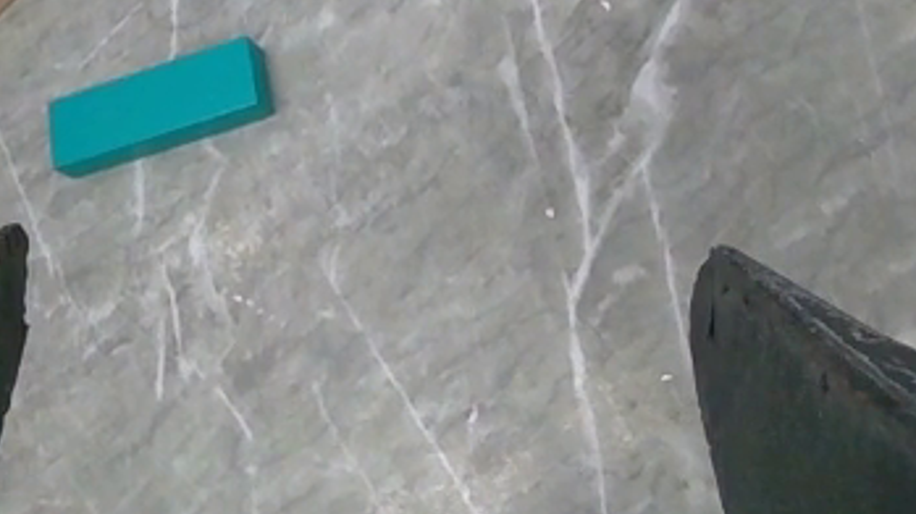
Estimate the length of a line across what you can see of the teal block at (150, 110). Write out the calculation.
Real span ≈ 7.9 cm
Edge pixels: (52, 142), (267, 73)
Span in pixels = √((267 − 52)² + (142 − 73)²) = 226 px
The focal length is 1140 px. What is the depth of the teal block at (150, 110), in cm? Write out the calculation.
Distance from the camera = focal length × real span ÷ span in pixels = 1140 × 7.9 ÷ 226 = 39.8 cm
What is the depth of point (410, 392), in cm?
33.5
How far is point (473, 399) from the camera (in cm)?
32.8
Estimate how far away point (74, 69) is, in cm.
40.4
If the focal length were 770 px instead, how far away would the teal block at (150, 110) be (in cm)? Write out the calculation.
Distance from the camera = focal length × real span ÷ span in pixels = 770 × 7.9 ÷ 226 = 26.9 cm
